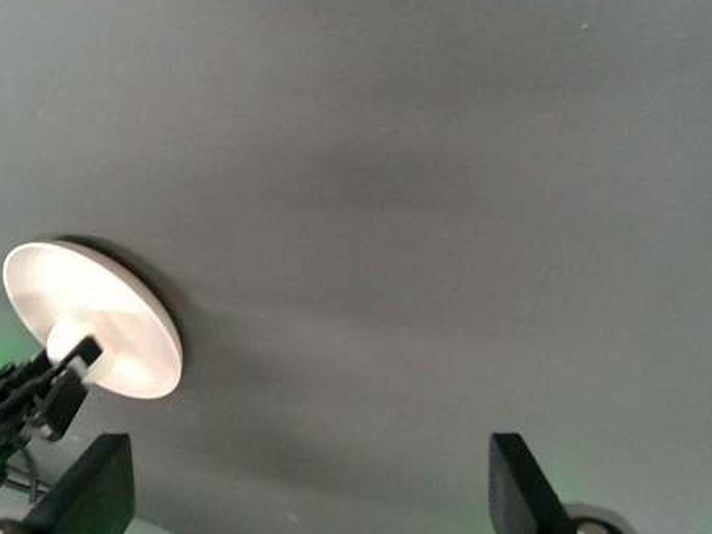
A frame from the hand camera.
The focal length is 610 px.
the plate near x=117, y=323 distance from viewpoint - 592 millimeters
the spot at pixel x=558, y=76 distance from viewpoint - 305 millimeters
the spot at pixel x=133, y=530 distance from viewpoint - 958 millimeters
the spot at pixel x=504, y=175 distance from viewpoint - 351 millimeters
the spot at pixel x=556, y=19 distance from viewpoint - 288 millimeters
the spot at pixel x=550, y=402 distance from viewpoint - 462 millimeters
